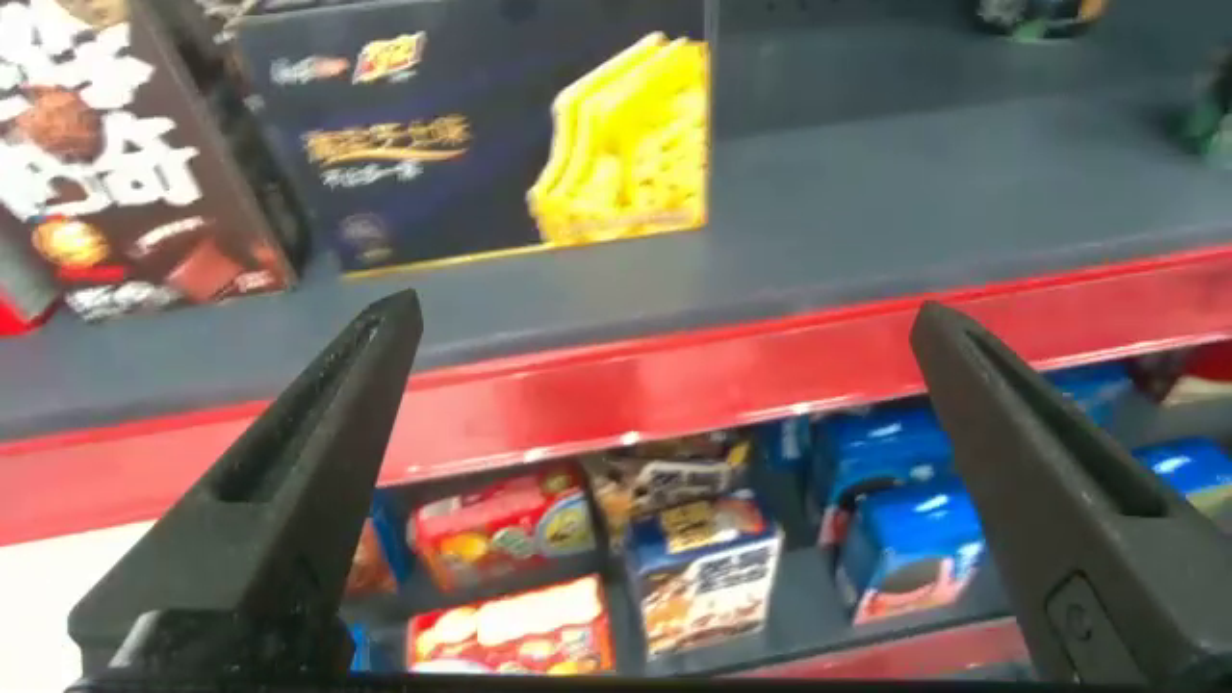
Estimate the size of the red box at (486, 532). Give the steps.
True size ≈ 15.9 cm
Endpoints: (419, 553), (585, 503)
Size in the image = sqrt((585 - 419)^2 + (553 - 503)^2) = 173 px
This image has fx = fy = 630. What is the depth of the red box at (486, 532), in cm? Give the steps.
Depth = focal length * true size / size in the image = 630 * 15.9 / 173 = 57.9 cm
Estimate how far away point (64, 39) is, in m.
0.205
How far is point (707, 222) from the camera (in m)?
0.307
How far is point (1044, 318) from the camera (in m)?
0.270
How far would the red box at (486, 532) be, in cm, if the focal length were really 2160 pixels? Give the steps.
Depth = focal length * true size / size in the image = 2160 * 15.9 / 173 = 198.5 cm
